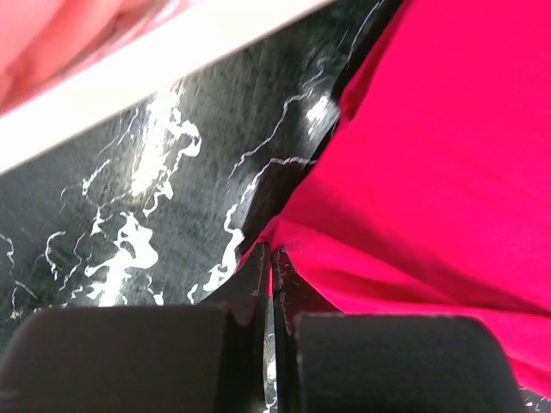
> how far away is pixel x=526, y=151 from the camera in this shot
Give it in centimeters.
approximately 15.6 cm
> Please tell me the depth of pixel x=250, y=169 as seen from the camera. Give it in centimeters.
approximately 17.2 cm
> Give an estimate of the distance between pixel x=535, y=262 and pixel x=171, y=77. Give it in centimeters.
approximately 21.4 cm
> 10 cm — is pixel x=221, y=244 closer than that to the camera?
no
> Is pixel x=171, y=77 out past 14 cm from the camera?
no
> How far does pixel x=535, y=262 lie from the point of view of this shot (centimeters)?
approximately 18.7 cm
